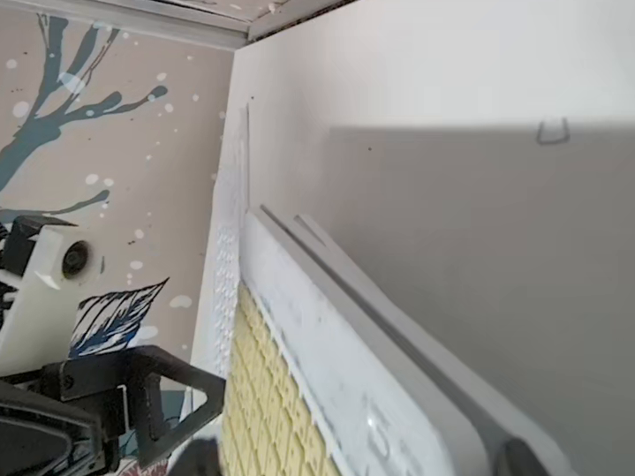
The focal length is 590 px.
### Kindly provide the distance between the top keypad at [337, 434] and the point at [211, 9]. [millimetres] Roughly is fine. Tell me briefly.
Straight line: 648 millimeters.

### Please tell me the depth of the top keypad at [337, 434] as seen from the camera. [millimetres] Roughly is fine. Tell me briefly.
The depth is 151 millimeters.

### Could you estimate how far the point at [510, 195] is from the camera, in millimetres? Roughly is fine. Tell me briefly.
Around 176 millimeters.

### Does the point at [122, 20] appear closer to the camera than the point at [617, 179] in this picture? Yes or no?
no

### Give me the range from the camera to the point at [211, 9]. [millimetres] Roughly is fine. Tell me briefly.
706 millimeters, roughly.

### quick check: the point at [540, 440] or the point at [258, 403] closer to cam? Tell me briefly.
the point at [540, 440]

